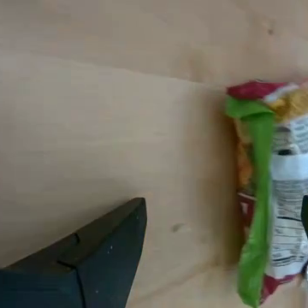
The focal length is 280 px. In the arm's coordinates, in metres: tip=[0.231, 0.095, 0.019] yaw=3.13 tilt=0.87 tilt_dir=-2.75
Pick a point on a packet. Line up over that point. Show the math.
Packet: at (296, 171)
Spot straight below the gripper: (182, 197)
Error right in the image ≈ 0.034 m
Error up in the image ≈ 0.011 m
Image right, in the arm's axes = (cos(yaw), sin(yaw)) = (cos(3.13), sin(3.13)) = (-1.000, 0.012)
Image up, in the arm's axes = (-sin(yaw), cos(yaw)) = (-0.012, -1.000)
Move = error right × image right + error up × image up = 0.034 × (-1.000, 0.012) + 0.011 × (-0.012, -1.000) = (-0.034, -0.011) m
Goal = tip + move = (0.231, 0.095) + (-0.034, -0.011) = (0.197, 0.084) m
Distance to move = √((-0.034)² + (-0.011)²) = 0.036 m
Lined up to begin with (within 0.02 m)? 0.036 ≥ 0.02, so no
